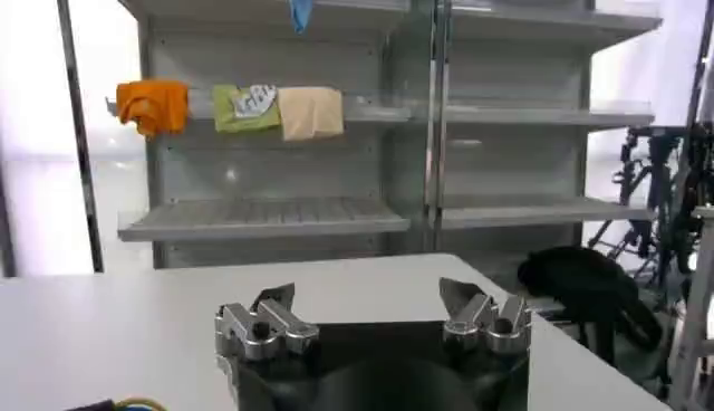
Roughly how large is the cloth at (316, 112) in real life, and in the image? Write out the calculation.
Real size ≈ 18.4 cm
Edge pixels: (282, 114), (342, 111)
Size in the image = sqrt((342 - 282)^2 + (114 - 111)^2) = 60 px
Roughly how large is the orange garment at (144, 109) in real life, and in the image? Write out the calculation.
Real size ≈ 18.6 cm
Edge pixels: (118, 109), (187, 109)
Size in the image = 187 - 118 = 69 px
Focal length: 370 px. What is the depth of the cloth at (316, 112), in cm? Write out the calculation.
Depth = focal length * real size / size in the image = 370 * 18.4 / 60 = 113.5 cm
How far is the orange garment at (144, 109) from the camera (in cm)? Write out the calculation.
Depth = focal length * real size / size in the image = 370 * 18.6 / 69 = 99.7 cm
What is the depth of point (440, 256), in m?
0.706
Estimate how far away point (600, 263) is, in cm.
132.9
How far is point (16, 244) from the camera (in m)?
1.610
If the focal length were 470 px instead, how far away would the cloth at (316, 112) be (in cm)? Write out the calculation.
Depth = focal length * real size / size in the image = 470 * 18.4 / 60 = 144.1 cm
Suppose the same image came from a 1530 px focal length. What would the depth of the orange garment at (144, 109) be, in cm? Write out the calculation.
Depth = focal length * real size / size in the image = 1530 * 18.6 / 69 = 412.4 cm
